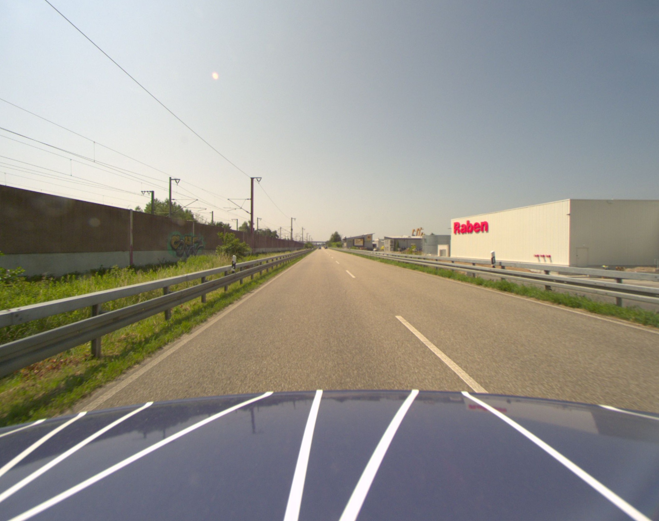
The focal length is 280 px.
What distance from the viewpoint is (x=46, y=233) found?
10.1 metres

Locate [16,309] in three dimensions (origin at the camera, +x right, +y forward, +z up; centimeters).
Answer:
(-671, 586, -105)

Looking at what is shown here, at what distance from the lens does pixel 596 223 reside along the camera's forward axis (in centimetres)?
3276

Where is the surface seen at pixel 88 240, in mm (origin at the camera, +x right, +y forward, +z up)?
(-10609, 12020, 889)

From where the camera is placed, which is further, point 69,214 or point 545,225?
point 545,225

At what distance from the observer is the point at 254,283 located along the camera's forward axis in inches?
483

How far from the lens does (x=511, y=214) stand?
135 feet

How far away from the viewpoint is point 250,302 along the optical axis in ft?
28.3

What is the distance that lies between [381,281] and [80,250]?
13.1 m

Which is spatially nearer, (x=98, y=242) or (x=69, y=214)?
(x=69, y=214)

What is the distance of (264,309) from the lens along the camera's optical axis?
7.68 meters

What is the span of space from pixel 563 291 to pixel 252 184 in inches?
1577

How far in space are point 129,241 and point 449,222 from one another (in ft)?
180

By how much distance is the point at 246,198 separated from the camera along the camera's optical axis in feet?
137

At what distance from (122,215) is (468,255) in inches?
2035

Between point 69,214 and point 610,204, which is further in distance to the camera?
point 610,204

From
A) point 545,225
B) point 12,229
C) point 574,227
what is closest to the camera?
point 12,229

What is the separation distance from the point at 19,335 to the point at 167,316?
260cm

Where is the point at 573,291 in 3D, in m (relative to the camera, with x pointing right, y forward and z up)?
(6.07, 7.33, -0.77)

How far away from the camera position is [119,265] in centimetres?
1390

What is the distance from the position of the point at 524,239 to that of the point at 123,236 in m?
44.3

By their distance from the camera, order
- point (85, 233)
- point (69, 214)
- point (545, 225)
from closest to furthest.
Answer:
point (69, 214) < point (85, 233) < point (545, 225)

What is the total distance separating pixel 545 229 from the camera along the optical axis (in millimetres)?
35712
